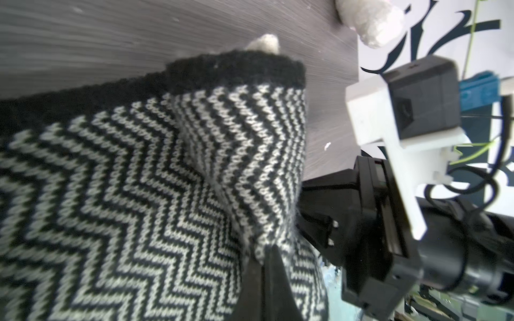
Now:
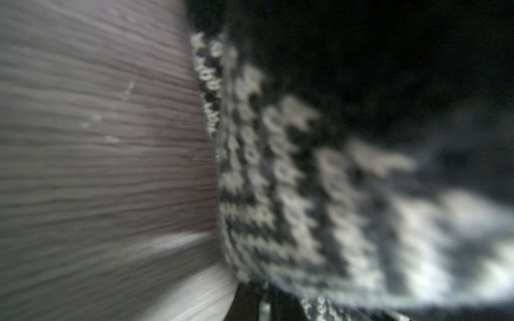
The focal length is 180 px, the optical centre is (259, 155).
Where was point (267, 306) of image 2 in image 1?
moved
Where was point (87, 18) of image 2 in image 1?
out of view
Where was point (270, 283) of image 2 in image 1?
moved
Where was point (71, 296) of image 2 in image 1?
out of view
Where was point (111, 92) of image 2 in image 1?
out of view
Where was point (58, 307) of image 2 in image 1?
out of view
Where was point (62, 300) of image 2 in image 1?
out of view
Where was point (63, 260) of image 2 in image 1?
out of view
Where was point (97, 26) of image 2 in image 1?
out of view
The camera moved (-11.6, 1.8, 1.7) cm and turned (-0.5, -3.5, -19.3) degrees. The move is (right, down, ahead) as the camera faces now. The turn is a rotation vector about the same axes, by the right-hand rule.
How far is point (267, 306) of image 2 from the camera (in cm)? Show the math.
Match in image 1: it moved, so can't triangulate
Depth by eye ≈ 5.8 cm
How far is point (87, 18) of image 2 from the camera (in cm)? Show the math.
Match in image 1: out of view, so can't triangulate
Depth by eye ≈ 4.4 cm
